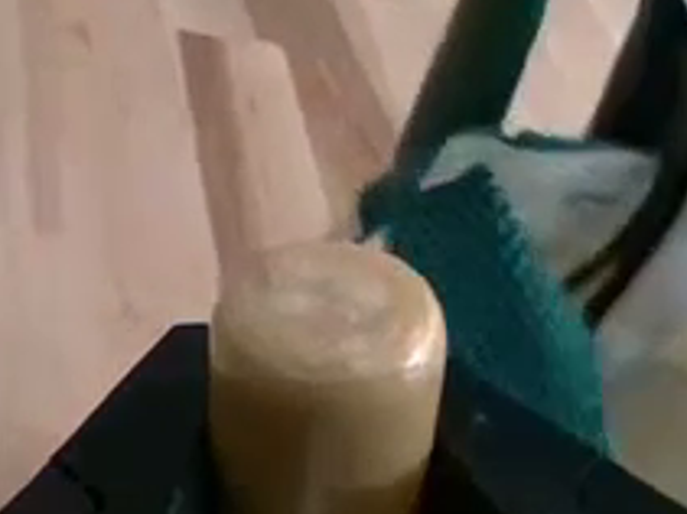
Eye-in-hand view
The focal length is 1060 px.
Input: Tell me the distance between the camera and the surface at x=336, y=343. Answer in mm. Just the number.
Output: 77
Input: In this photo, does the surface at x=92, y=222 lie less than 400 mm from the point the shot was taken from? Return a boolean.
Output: True
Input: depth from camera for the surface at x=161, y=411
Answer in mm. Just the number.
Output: 83
